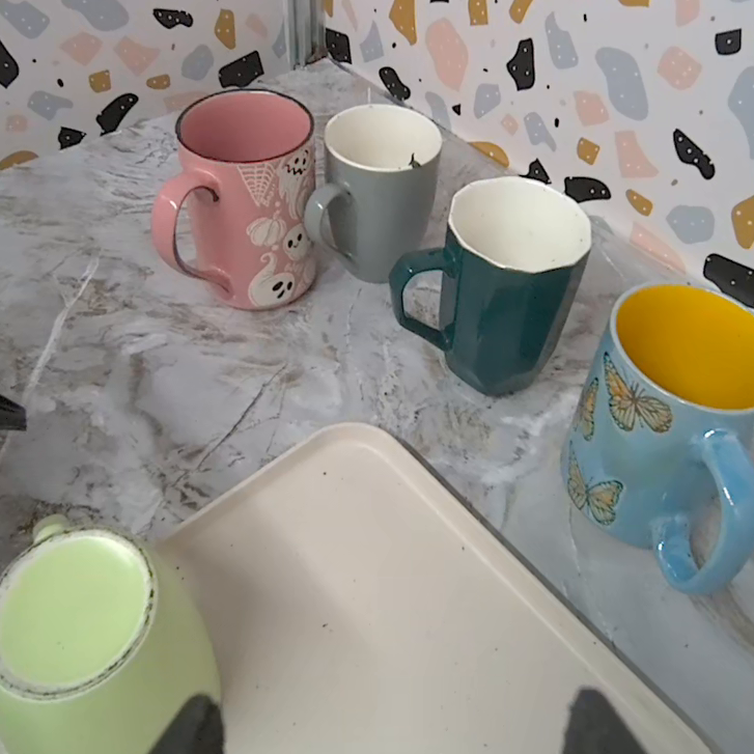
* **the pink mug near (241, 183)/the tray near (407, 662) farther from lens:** pink mug
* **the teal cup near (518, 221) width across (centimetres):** 11.6
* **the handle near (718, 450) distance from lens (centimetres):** 31.0
